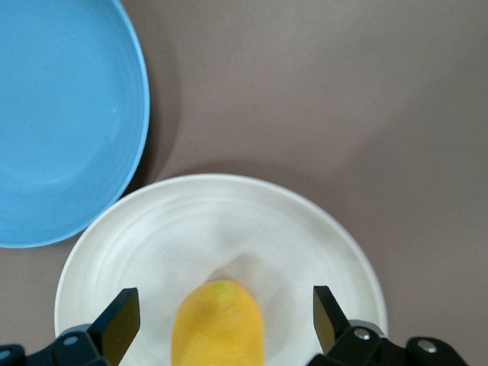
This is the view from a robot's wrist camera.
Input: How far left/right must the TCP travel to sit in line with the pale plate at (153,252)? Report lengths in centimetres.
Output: Best guess: 5.6 centimetres to the left.
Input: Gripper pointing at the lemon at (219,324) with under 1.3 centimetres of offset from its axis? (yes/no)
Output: No
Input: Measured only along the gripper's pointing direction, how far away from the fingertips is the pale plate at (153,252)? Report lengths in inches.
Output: That'd be 2.0 inches.
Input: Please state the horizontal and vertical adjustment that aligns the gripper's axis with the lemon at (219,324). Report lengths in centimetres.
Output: Shift 0.5 centimetres to the left and 2.4 centimetres down.
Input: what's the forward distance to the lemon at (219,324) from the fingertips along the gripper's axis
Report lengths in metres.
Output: I'd say 0.006 metres.
